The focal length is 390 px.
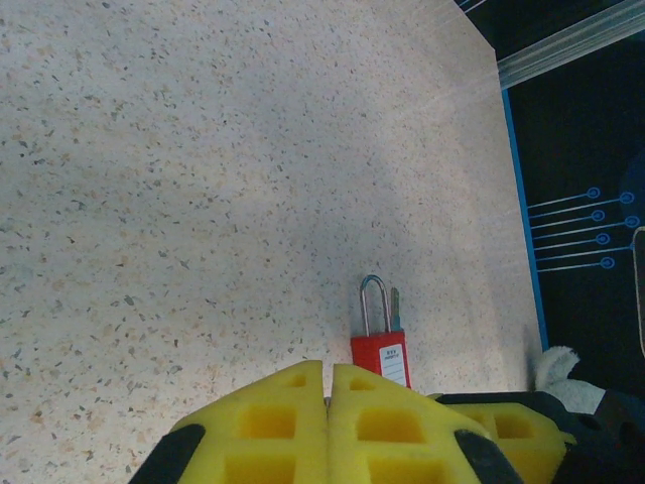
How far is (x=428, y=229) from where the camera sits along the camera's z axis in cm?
38.3

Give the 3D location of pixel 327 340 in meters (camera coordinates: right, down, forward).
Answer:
(0.003, 0.064, 0.255)

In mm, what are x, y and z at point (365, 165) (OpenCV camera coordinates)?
(35, -62, 324)

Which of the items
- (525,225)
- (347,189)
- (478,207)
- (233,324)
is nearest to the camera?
(233,324)

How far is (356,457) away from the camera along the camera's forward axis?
0.056 meters

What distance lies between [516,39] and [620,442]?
712 mm

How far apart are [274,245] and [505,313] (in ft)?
1.212

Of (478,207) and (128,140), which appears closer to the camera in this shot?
(128,140)

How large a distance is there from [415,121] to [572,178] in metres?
0.382

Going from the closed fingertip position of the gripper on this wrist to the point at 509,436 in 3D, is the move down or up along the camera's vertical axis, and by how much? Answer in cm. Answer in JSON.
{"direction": "down", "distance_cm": 2.5}

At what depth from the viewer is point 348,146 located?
0.312 m

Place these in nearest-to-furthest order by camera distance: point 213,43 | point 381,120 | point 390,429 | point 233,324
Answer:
point 390,429
point 233,324
point 213,43
point 381,120

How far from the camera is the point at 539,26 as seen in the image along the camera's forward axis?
0.629 meters

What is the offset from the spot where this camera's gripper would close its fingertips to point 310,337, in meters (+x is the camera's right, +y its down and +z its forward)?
(-0.008, 0.026, 0.153)

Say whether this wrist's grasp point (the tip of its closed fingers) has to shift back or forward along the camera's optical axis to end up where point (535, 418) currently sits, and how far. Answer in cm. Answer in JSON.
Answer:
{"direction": "forward", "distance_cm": 2.6}

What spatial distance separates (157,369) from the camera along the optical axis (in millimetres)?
175

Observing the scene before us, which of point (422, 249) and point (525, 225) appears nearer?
point (422, 249)

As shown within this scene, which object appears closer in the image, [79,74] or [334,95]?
[79,74]

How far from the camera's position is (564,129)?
64.7 cm

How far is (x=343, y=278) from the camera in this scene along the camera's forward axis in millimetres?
278

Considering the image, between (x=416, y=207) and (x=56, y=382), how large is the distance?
12.10 inches

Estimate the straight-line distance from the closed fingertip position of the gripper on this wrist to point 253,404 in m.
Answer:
0.027

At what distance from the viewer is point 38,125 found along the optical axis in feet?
0.523

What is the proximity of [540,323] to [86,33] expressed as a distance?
664 millimetres

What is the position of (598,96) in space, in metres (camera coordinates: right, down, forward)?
(0.440, -0.232, 0.619)

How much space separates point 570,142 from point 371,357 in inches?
23.03

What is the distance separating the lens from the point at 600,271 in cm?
58.6
